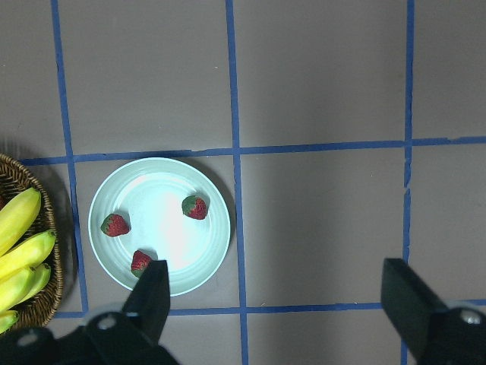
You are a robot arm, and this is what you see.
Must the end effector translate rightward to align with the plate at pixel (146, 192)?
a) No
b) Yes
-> a)
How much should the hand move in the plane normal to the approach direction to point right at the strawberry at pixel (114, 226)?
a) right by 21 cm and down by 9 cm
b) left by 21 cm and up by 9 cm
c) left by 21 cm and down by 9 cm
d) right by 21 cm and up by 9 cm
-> c)
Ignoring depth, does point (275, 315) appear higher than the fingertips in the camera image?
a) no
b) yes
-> a)
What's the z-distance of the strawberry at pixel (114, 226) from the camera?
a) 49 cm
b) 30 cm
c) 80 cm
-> a)
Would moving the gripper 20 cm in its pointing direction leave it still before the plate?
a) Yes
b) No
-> a)
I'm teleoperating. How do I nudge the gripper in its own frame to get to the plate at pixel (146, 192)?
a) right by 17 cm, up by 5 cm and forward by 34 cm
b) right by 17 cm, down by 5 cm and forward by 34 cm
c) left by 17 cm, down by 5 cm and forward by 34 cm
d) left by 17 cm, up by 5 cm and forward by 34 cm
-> c)
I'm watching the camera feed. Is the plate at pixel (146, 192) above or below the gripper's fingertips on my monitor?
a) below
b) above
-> b)
